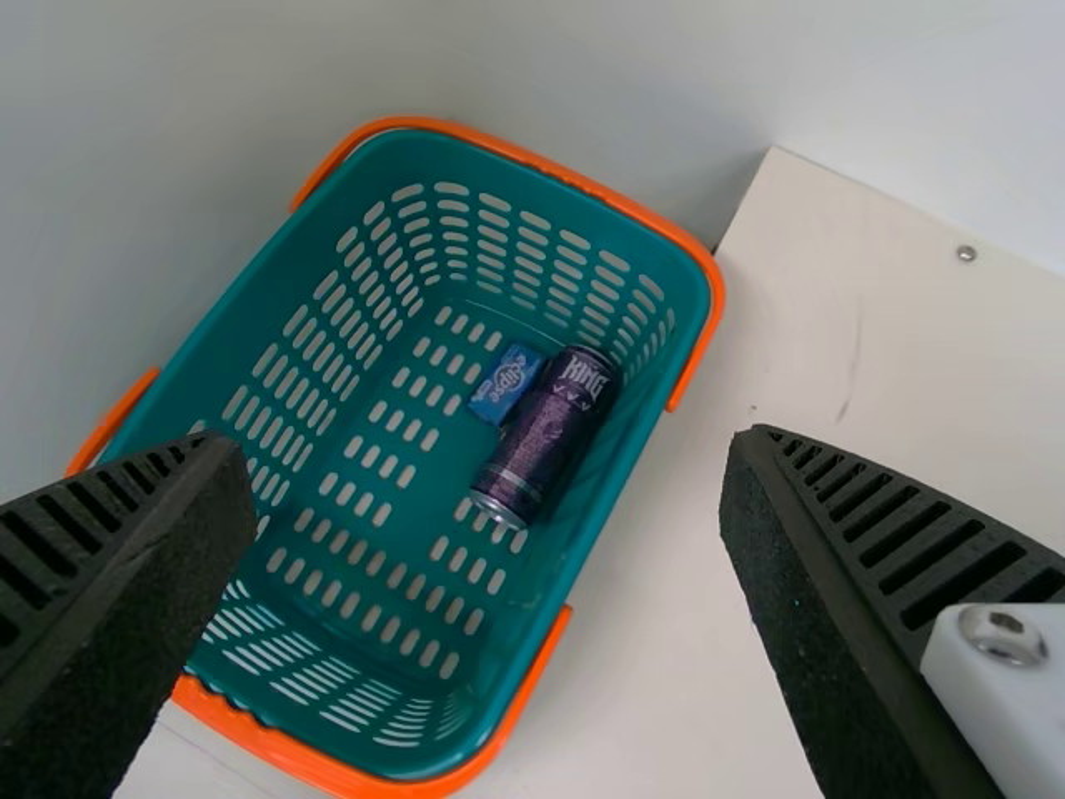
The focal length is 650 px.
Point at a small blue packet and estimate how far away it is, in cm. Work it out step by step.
Position in the image: (516, 370)
Edges: (482, 419), (530, 347)
Size in the image = √((530 − 482)² + (419 − 347)²) = 87 px
Physical size ≈ 7.9 cm
Depth = focal length × physical size / size in the image = 650 × 7.9 / 87 = 59.0 cm
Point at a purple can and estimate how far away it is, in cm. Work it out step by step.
Position in the image: (559, 415)
Edges: (489, 513), (600, 355)
Size in the image = √((600 − 489)² + (513 − 355)²) = 193 px
Physical size ≈ 16.0 cm
Depth = focal length × physical size / size in the image = 650 × 16.0 / 193 = 53.9 cm
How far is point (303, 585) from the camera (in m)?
0.52
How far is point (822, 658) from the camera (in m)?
0.08
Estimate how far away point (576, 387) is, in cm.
53.3
